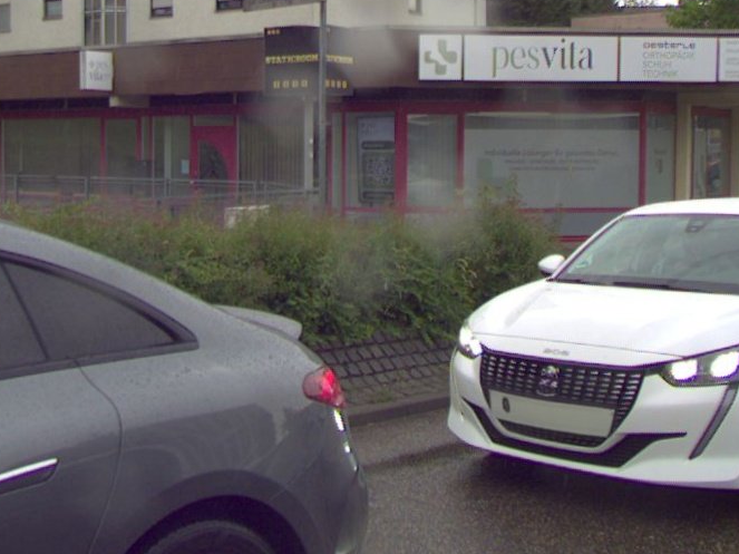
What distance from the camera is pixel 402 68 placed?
20.4 metres

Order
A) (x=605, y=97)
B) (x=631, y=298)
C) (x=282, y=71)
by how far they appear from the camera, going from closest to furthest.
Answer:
(x=631, y=298)
(x=282, y=71)
(x=605, y=97)

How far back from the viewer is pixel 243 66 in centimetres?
2193

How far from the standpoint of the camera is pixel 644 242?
767 cm

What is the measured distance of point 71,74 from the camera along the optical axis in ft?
79.6

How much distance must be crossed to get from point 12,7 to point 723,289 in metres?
46.8

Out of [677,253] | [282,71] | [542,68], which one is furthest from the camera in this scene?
[542,68]

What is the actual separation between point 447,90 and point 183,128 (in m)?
7.07

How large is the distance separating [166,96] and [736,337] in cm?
2041

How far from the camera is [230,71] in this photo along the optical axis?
2212cm

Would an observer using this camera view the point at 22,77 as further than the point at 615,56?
Yes

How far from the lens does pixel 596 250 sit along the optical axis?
703cm

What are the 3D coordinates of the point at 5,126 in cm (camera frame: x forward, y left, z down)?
(2726, 937, -368)

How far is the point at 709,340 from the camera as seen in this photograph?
5.37m

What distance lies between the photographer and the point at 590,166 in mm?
22852

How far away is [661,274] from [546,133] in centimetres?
1667

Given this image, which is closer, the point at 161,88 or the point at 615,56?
the point at 615,56

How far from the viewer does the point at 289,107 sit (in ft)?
75.1

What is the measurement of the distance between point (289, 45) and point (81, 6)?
31.9 meters

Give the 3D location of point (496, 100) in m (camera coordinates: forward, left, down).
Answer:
(22.17, -2.42, -3.34)

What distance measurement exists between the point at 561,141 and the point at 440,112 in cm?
246

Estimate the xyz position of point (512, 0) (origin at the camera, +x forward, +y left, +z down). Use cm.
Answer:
(6757, -835, -1598)

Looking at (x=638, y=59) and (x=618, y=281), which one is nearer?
(x=618, y=281)
